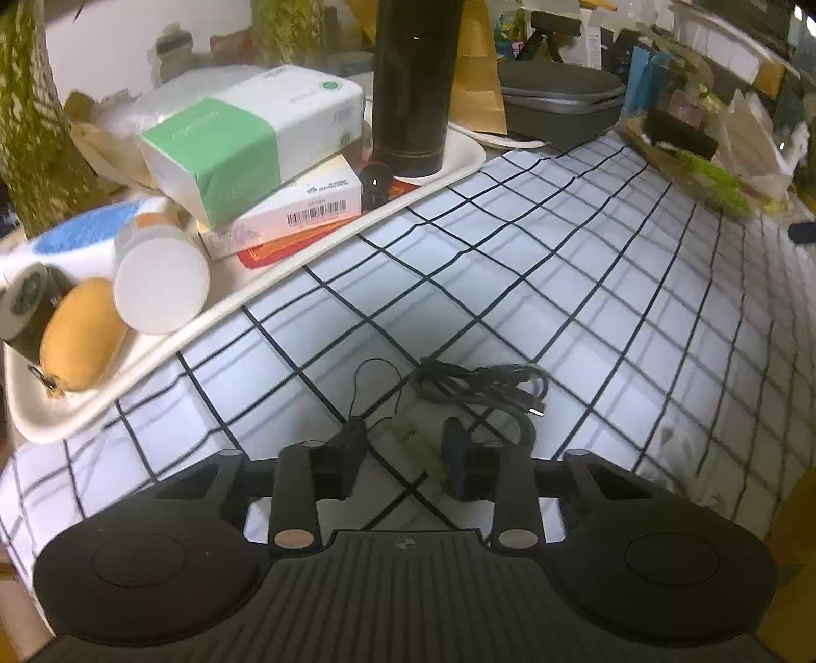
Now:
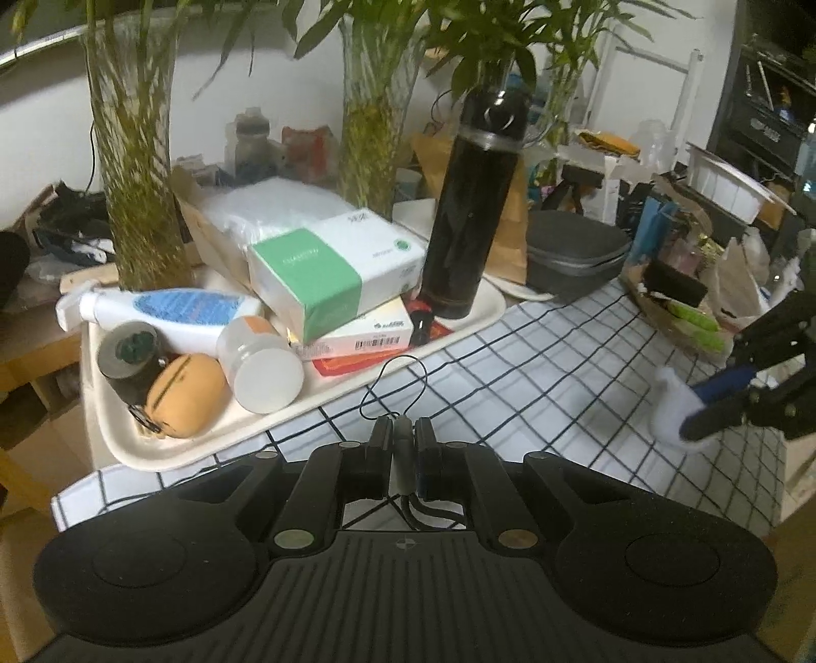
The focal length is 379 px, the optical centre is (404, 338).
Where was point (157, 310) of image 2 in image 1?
[54, 245]
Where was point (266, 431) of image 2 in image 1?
[177, 355]
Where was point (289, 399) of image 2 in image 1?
[198, 306]
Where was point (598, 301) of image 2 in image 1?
[597, 151]
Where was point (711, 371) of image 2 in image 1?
[739, 230]
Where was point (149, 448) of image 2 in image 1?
[58, 412]
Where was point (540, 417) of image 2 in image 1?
[553, 281]
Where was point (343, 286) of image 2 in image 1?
[249, 141]
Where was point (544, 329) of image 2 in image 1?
[539, 179]
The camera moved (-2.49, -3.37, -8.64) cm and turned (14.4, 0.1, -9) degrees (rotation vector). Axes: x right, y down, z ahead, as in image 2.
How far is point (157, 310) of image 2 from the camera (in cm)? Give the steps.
In image 1: (54, 245)
Lens distortion: too large to triangulate
Depth ≈ 27.5 cm
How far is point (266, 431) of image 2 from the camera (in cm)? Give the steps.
In image 1: (177, 355)
Lens distortion: too large to triangulate
Depth ≈ 26.2 cm
